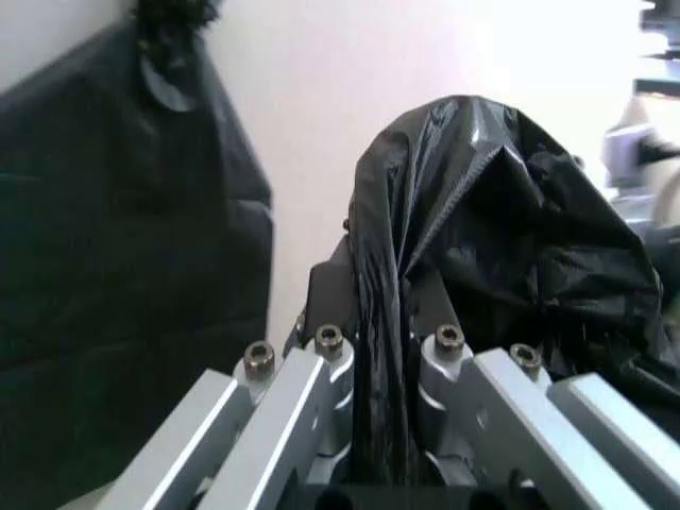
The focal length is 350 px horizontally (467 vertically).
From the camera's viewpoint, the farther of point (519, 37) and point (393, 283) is point (519, 37).
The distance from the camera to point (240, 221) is 42.4 cm.
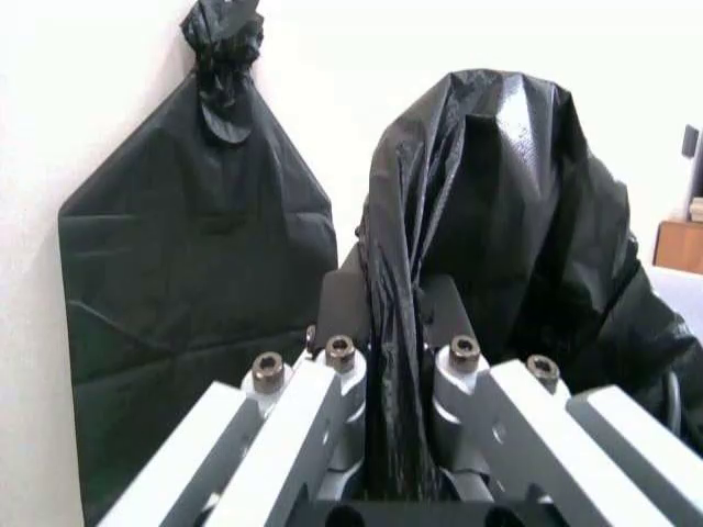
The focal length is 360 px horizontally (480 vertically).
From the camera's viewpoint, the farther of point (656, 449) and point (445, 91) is point (445, 91).
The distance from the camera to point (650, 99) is 120.4 cm.
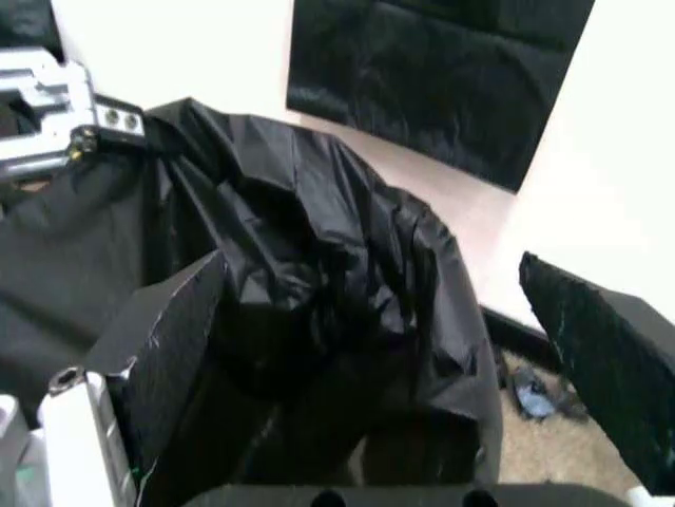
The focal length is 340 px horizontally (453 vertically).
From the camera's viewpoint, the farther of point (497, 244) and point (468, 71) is point (497, 244).
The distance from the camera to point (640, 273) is 43.5 cm.
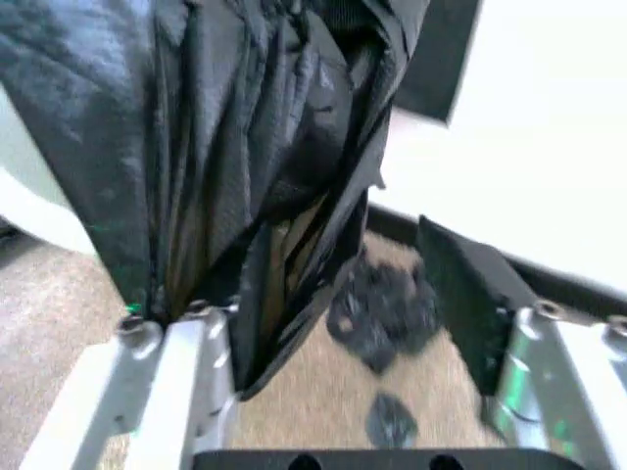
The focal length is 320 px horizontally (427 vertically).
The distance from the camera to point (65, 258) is 58.6 cm.
